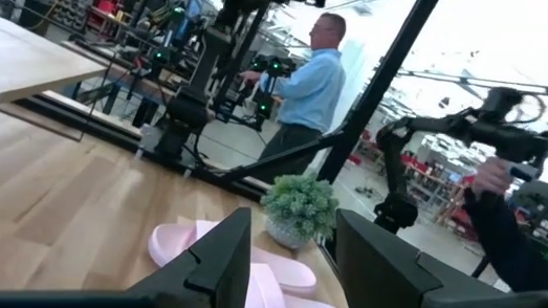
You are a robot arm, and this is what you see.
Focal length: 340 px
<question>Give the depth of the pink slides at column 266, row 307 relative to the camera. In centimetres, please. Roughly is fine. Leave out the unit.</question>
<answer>34</answer>
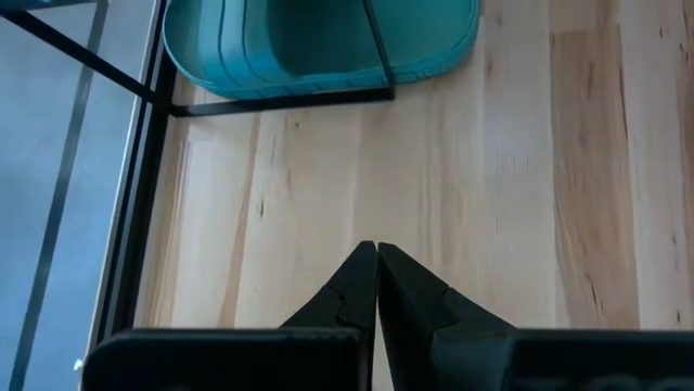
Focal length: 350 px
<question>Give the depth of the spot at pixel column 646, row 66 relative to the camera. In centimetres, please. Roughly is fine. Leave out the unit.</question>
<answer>23</answer>
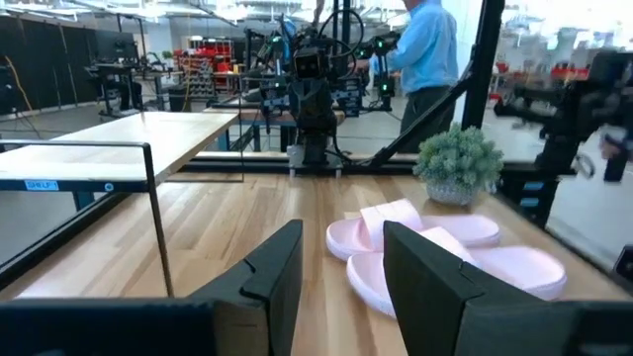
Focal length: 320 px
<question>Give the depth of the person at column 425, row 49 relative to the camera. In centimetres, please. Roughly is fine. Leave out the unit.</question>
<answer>152</answer>
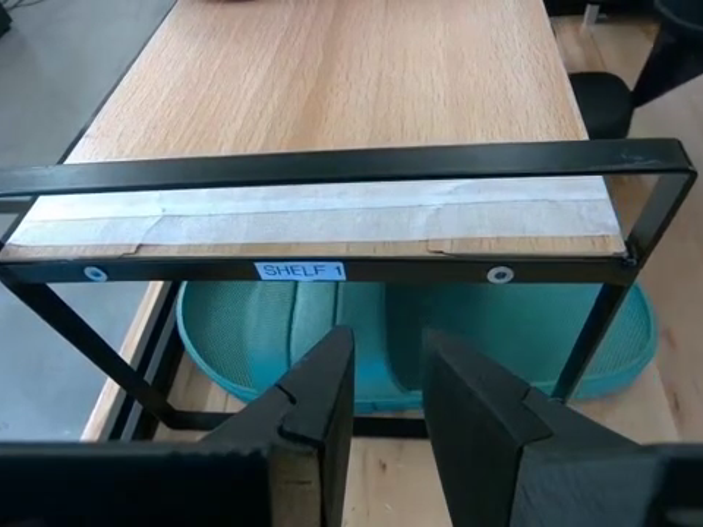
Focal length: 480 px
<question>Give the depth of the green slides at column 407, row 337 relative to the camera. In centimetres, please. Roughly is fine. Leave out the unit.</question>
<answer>25</answer>
